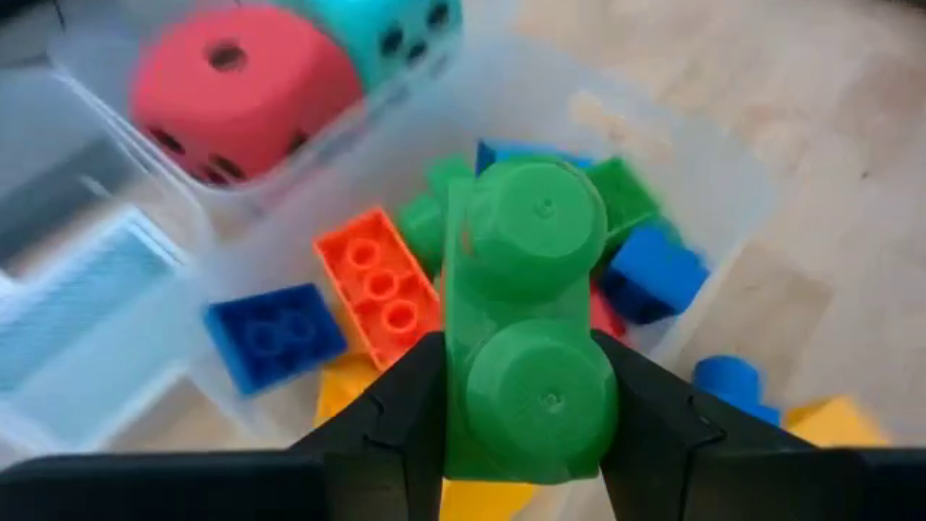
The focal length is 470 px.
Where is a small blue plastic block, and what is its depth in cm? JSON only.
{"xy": [275, 332], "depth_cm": 16.8}
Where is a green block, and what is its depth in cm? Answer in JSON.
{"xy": [531, 382], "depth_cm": 7.4}
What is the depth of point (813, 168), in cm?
28.6
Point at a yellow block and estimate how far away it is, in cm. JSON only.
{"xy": [828, 421], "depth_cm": 19.1}
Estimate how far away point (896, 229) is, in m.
0.266
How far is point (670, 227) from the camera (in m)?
0.200
